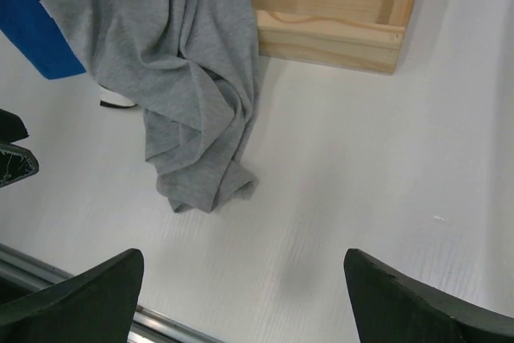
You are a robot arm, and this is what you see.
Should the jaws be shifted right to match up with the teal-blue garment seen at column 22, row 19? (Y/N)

N

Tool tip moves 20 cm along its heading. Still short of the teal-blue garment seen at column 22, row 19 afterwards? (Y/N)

Y

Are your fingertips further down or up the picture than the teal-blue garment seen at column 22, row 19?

down

